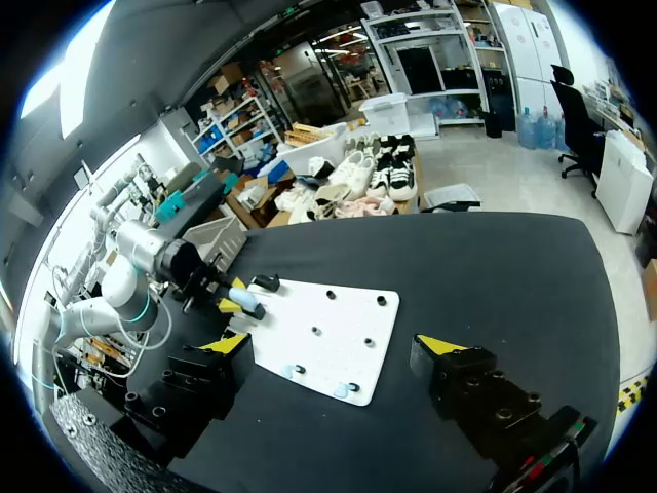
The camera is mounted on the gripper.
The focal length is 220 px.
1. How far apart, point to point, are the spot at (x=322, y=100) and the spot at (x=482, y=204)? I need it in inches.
The distance is about 150.5 inches.
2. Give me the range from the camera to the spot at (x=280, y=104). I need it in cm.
About 274.0 centimetres from the camera.
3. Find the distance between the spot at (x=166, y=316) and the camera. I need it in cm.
Depth: 52.4 centimetres.
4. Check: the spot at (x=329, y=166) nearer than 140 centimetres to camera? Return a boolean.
true
